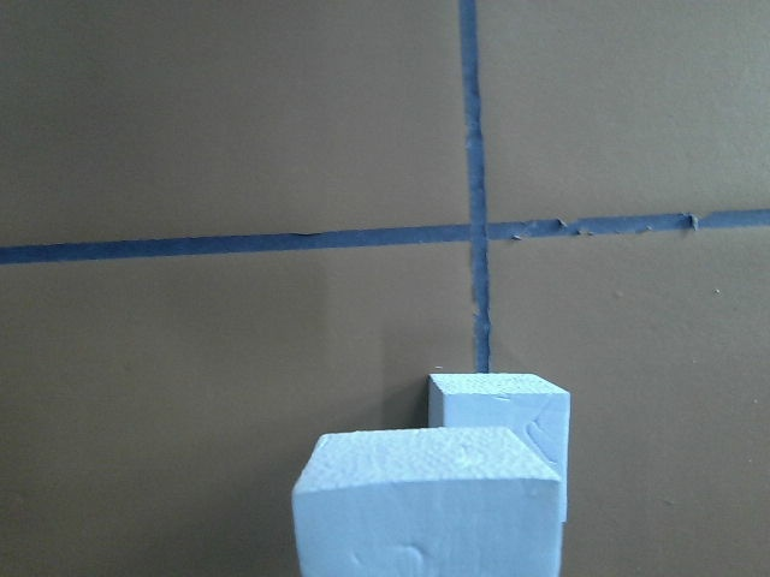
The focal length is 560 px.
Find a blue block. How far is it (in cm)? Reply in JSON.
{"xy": [418, 501], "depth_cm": 13.8}
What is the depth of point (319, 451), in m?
0.161
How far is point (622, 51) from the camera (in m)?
0.322
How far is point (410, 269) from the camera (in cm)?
31.6
